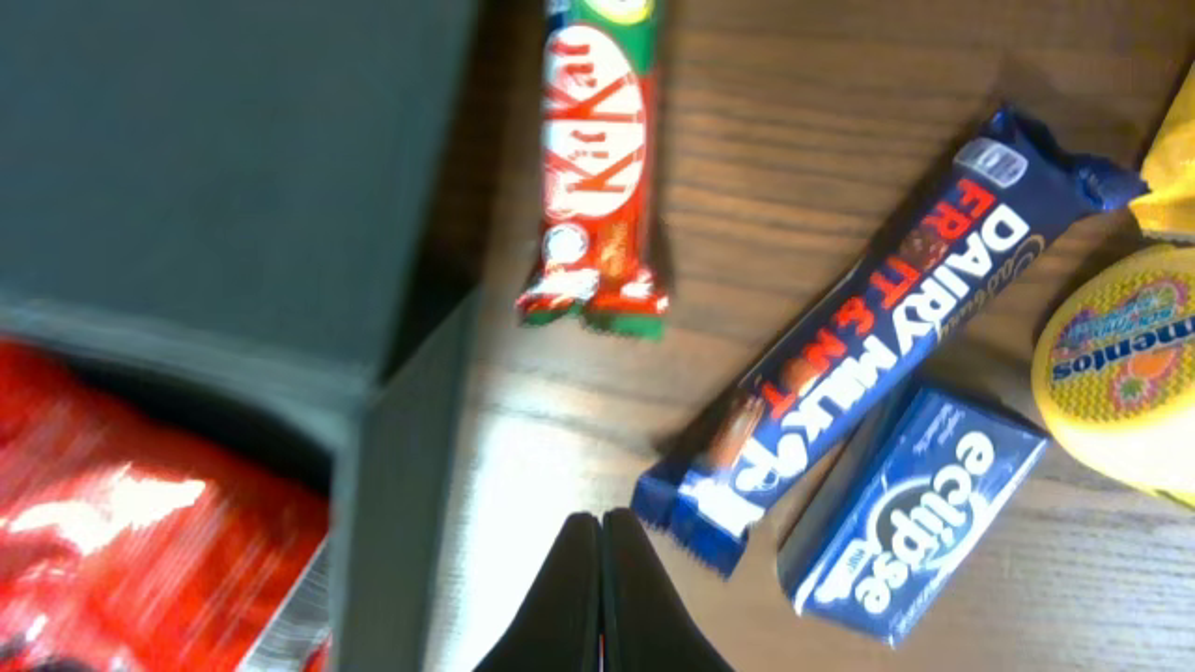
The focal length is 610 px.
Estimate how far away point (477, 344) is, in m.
0.180
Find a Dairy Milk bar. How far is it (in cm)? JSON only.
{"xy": [878, 325], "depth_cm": 15.1}
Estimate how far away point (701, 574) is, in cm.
20.4
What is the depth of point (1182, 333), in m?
0.129
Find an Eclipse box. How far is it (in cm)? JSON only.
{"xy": [915, 514], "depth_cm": 16.6}
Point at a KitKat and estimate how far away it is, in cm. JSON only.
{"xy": [602, 150], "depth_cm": 13.9}
